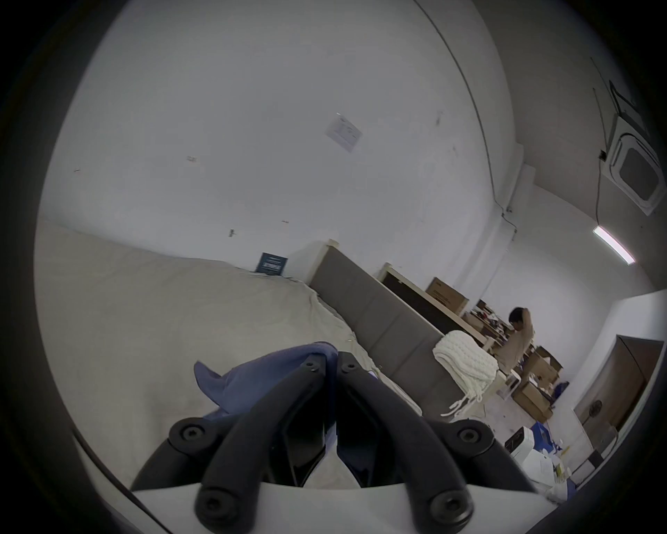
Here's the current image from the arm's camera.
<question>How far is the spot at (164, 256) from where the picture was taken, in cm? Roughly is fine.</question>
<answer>71 centimetres</answer>
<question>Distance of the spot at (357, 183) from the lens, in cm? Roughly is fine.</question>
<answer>124 centimetres</answer>
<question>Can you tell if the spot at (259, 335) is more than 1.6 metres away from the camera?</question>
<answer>no</answer>
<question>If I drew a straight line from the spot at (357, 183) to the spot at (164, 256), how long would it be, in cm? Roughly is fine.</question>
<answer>121 centimetres</answer>
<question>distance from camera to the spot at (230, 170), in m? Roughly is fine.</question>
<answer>0.79 metres</answer>
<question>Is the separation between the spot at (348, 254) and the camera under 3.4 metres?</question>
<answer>yes</answer>
